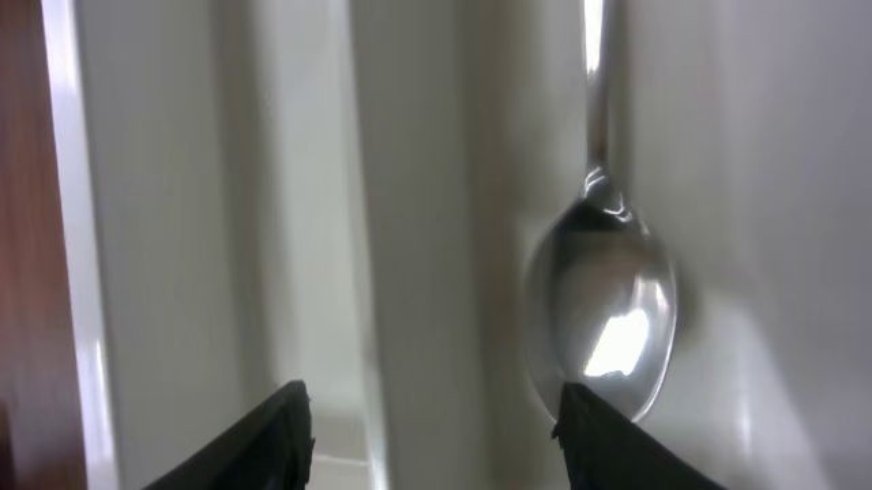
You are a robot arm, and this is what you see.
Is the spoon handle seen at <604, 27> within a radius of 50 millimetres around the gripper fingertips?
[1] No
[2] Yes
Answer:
1
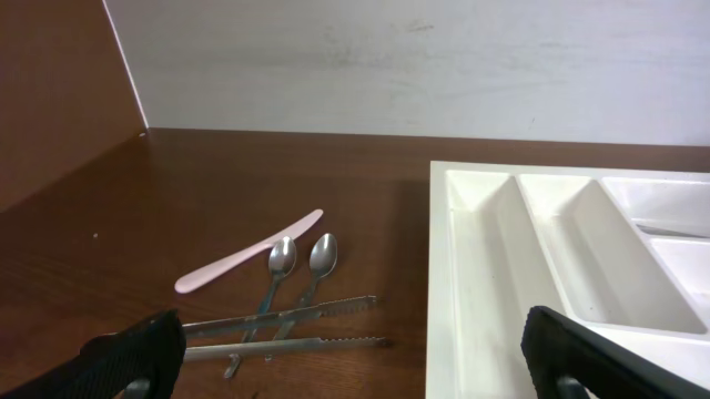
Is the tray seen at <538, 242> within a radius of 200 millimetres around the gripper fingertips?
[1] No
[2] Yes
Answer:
1
